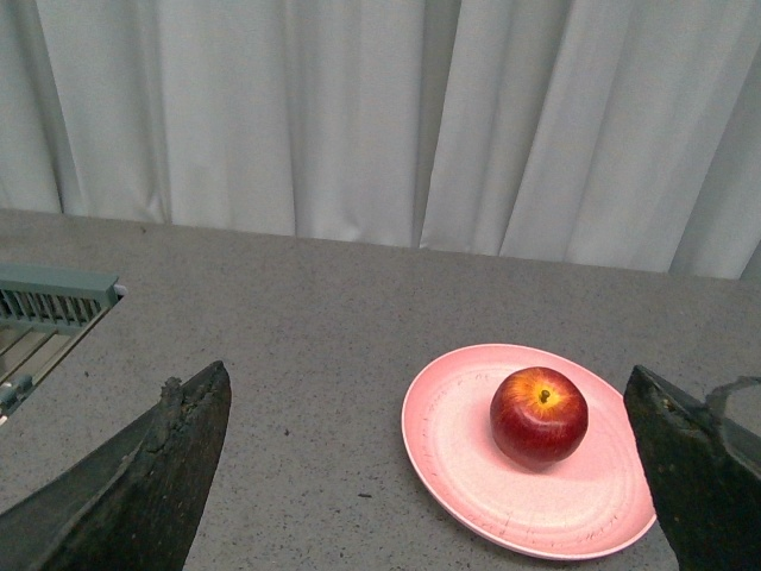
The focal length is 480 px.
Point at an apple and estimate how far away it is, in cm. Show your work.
Location: (538, 414)
Edges: (502, 452), (572, 382)
Apparent size = √((572 − 502)² + (452 − 382)²) = 99 px
Physical size ≈ 8.4 cm
Depth = focal length × physical size / apparent size = 480 × 8.4 / 99 = 40.7 cm
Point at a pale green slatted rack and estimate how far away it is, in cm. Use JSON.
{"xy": [54, 303], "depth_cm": 63.2}
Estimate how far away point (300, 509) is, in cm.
37.4
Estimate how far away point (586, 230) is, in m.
0.721
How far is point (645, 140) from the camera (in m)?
0.639
